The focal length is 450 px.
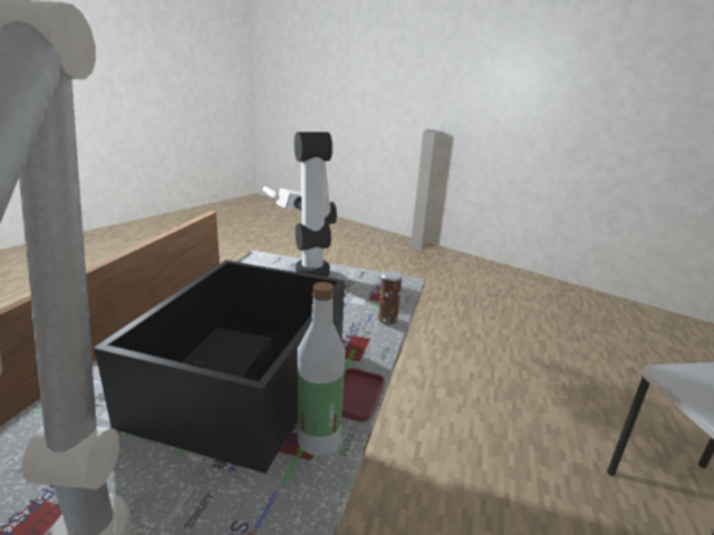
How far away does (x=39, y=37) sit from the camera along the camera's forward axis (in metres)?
0.412

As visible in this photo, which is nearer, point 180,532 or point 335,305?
point 180,532

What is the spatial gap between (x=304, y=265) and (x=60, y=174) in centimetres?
95.7

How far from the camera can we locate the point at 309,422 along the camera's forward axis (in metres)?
0.747

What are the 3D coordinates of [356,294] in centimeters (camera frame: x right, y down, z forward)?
(-0.2, 8.0, 132.7)

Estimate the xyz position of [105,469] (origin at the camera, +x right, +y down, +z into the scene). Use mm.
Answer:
(-311, 251, 561)

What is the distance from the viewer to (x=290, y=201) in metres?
1.724

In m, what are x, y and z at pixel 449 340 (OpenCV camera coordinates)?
(0.493, 0.391, 2.430)

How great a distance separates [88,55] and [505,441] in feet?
5.922

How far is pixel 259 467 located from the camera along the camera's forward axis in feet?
2.391

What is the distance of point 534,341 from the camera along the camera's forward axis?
246.6cm

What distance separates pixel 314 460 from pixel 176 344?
1.245 ft

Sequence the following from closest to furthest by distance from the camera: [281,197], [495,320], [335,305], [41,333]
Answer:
[41,333] → [335,305] → [281,197] → [495,320]

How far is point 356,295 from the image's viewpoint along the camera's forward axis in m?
1.320

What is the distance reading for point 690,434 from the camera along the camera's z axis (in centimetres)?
187.0

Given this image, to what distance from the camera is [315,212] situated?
1332 mm

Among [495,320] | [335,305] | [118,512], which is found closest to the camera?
[118,512]

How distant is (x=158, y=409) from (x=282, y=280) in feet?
1.301

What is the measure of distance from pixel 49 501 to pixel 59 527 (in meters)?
0.096

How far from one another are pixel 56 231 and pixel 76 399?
19.6 cm

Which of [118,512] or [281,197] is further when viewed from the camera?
[281,197]

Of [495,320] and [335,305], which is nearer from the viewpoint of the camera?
[335,305]

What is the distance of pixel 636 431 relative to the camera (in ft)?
6.120
